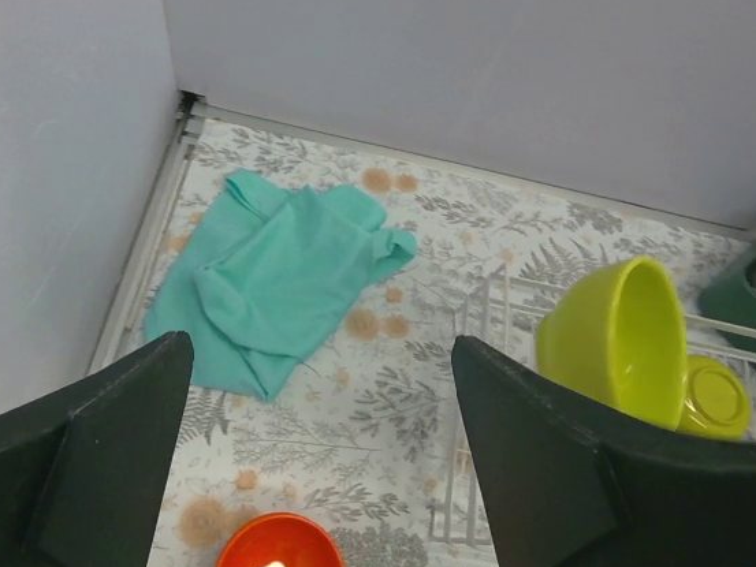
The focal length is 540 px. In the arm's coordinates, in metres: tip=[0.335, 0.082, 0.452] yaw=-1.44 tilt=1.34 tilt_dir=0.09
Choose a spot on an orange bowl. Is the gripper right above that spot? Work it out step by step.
Orange bowl: at (279, 559)
Where the gripper would land: (252, 488)
Gap right in the picture ≈ 0.026 m
Gap up in the picture ≈ -0.063 m
Picture right, in the arm's axes = (cos(yaw), sin(yaw)) = (cos(-1.44), sin(-1.44)) = (0.130, -0.991)
Picture up, in the arm's axes = (-sin(yaw), cos(yaw)) = (0.991, 0.130)
Move = gap right × picture right + gap up × picture up = 0.026 × (0.130, -0.991) + (-0.063) × (0.991, 0.130) = (-0.059, -0.034) m
Goal = tip + move = (0.335, 0.082) + (-0.059, -0.034) = (0.276, 0.048) m
Length of the move = √((-0.059)² + (-0.034)²) = 0.068 m
Lined up (within 0.02 m)? 0.068 ≥ 0.02, so no
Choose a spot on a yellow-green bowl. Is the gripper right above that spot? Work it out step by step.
Yellow-green bowl: at (611, 343)
Where the gripper would land: (252, 488)
Gap right in the picture ≈ 0.157 m
Gap up in the picture ≈ 0.039 m
Picture right, in the arm's axes = (cos(yaw), sin(yaw)) = (cos(-1.44), sin(-1.44)) = (0.130, -0.991)
Picture up, in the arm's axes = (-sin(yaw), cos(yaw)) = (0.991, 0.130)
Move = gap right × picture right + gap up × picture up = 0.157 × (0.130, -0.991) + 0.039 × (0.991, 0.130) = (0.059, -0.151) m
Goal = tip + move = (0.335, 0.082) + (0.059, -0.151) = (0.394, -0.069) m
Length of the move = √(0.059² + (-0.151)²) = 0.162 m
Lined up (within 0.02 m)? 0.162 ≥ 0.02, so no
